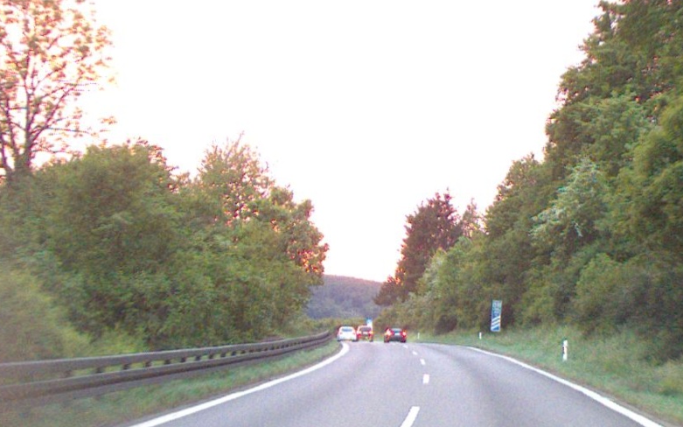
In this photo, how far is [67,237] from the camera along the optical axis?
2328 inches

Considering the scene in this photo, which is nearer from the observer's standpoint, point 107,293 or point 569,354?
point 569,354

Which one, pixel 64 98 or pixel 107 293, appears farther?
pixel 64 98

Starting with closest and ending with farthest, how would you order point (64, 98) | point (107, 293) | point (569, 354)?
point (569, 354) < point (107, 293) < point (64, 98)

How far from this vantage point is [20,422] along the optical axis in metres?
18.6

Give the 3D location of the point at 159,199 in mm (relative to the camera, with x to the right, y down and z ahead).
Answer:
(-7746, -487, 63151)

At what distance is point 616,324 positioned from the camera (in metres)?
58.3

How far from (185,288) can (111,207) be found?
431cm

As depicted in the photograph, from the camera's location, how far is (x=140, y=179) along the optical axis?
59.7 m

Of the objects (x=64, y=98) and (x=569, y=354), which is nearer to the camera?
(x=569, y=354)

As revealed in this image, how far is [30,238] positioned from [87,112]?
15225 millimetres

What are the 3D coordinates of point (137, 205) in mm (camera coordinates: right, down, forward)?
(-8132, -259, 59224)

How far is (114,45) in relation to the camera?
69657mm

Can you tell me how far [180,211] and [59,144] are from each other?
596 cm

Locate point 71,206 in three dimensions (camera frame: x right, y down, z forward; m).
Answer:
(-10.48, -0.21, 57.84)

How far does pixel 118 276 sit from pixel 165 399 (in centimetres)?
3079

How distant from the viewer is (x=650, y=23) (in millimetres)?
42660

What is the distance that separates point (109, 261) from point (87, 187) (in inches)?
113

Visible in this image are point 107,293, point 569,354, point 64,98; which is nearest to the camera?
point 569,354

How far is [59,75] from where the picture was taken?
231 feet

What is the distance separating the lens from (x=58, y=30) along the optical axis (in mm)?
69936

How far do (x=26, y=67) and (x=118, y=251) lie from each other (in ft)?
42.8

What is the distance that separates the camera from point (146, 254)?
207 ft
